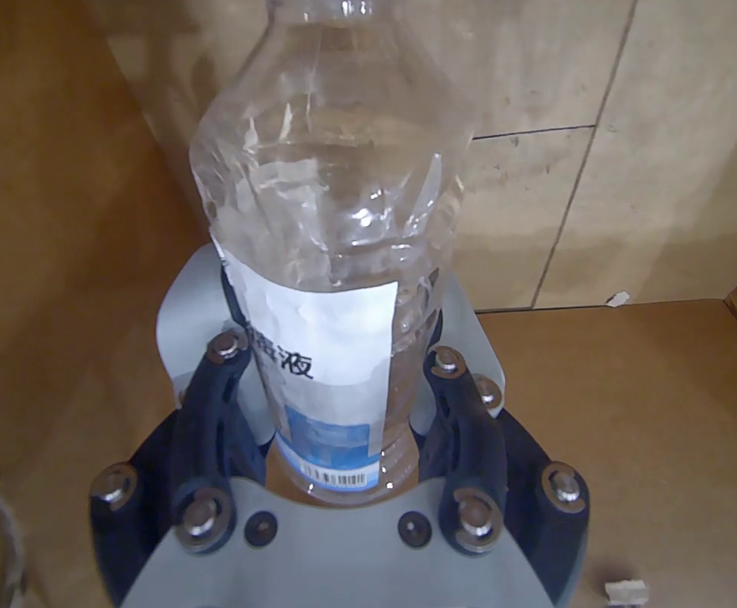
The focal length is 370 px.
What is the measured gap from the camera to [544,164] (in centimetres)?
15.0

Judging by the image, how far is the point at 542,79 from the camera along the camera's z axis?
12.4cm

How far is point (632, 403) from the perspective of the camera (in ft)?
0.59

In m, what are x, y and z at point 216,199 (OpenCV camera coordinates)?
(-0.031, -0.021, 0.070)

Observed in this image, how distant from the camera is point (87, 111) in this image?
0.338 ft

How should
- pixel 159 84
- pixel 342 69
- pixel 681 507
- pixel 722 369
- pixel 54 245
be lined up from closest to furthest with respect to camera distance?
1. pixel 342 69
2. pixel 54 245
3. pixel 159 84
4. pixel 681 507
5. pixel 722 369

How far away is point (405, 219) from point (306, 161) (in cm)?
2.0

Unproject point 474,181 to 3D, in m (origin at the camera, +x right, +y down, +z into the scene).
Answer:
(0.046, -0.053, 0.155)

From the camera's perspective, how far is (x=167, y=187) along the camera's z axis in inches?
5.81

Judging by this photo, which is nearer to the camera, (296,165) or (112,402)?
(296,165)

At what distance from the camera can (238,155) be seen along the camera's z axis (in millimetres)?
63

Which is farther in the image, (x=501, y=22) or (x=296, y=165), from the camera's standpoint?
(x=501, y=22)

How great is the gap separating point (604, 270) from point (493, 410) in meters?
0.15

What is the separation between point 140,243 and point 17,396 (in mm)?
68

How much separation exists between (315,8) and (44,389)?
11.0 cm

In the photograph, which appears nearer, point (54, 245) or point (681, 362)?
point (54, 245)

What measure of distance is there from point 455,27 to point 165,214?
0.13 meters

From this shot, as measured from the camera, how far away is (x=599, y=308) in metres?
0.22

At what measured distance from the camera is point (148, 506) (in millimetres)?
65

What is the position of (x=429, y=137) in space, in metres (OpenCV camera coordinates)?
(0.011, -0.030, 0.064)

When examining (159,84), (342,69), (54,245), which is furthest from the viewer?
(159,84)

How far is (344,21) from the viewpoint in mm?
58

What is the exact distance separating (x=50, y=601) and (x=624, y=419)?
0.22 metres
